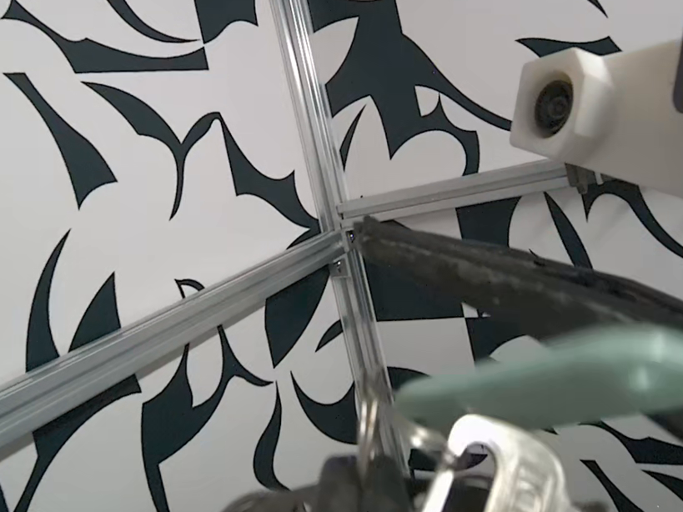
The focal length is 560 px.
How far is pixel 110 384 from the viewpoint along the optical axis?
0.453m

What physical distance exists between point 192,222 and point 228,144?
0.101 meters

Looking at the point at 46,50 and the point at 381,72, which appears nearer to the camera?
the point at 46,50

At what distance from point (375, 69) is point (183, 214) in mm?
302

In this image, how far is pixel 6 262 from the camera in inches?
16.68

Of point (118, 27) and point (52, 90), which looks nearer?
point (52, 90)

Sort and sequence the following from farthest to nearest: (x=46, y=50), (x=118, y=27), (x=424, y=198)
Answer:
(x=424, y=198)
(x=118, y=27)
(x=46, y=50)

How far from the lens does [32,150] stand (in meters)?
0.441

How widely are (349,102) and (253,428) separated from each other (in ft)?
1.270

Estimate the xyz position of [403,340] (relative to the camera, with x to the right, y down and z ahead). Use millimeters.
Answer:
(85, 102, 777)

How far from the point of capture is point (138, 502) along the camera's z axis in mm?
512

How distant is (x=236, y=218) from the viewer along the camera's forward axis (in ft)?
2.055

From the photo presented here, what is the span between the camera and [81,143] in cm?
47.6

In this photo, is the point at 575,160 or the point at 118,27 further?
the point at 118,27

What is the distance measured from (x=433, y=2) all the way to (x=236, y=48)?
9.48 inches

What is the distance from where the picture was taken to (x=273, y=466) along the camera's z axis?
0.655 m

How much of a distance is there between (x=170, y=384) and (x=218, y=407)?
2.70 inches

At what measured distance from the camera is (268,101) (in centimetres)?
68.8

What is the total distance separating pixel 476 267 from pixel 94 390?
412mm

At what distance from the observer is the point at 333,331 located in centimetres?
76.9

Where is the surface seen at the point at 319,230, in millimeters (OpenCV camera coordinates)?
(-27, -36, 753)

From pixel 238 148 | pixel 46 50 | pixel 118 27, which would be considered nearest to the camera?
pixel 46 50

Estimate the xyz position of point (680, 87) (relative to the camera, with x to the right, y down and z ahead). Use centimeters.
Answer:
(8.3, -3.9, 13.1)
